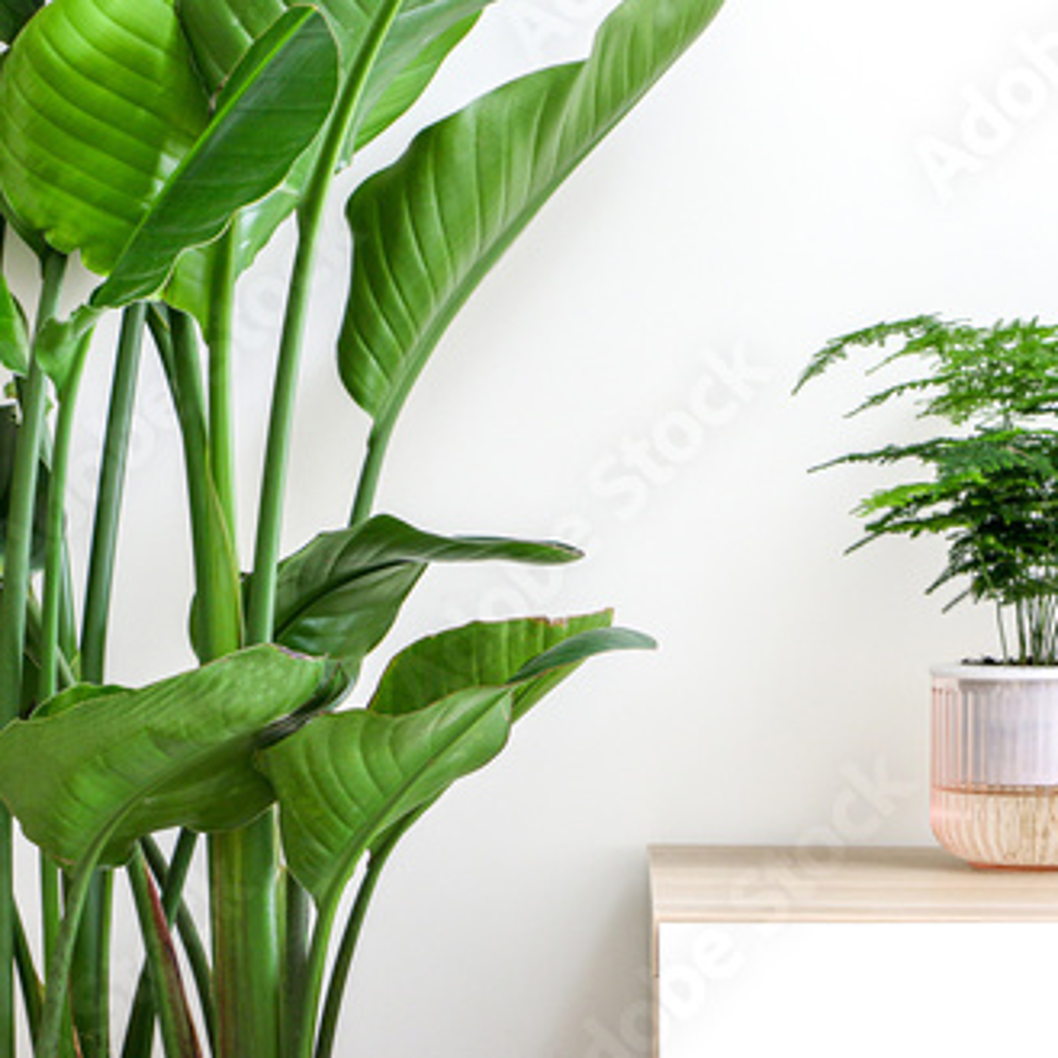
1. Depth to the large green leaf near <416, 738>, please. In centimeters, please. Format: JSON
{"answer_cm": 139}
